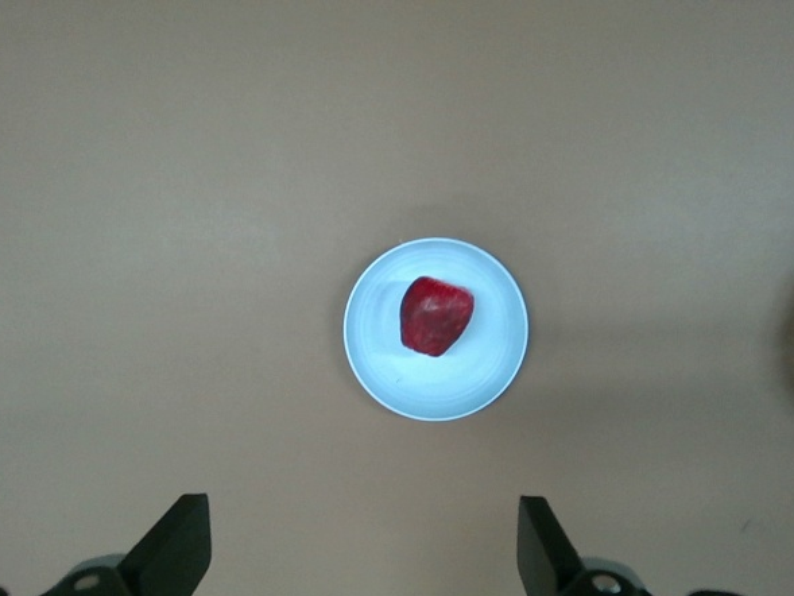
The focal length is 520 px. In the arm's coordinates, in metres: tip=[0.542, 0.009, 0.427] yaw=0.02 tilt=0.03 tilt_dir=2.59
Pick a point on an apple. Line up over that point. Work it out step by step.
Apple: at (436, 314)
Where the gripper would land: (398, 358)
Gap right in the picture ≈ 0.039 m
Gap up in the picture ≈ 0.051 m
Picture right, in the arm's axes = (cos(yaw), sin(yaw)) = (cos(0.02), sin(0.02)) = (1.000, 0.020)
Picture up, in the arm's axes = (-sin(yaw), cos(yaw)) = (-0.020, 1.000)
Move = gap right × picture right + gap up × picture up = 0.039 × (1.000, 0.020) + 0.051 × (-0.020, 1.000) = (0.038, 0.052) m
New position = tip + move = (0.542, 0.009) + (0.038, 0.052) = (0.580, 0.061) m
Length of the move = √(0.038² + 0.052²) = 0.064 m
Lined up before moving (within 0.02 m)? 0.064 ≥ 0.02, so no
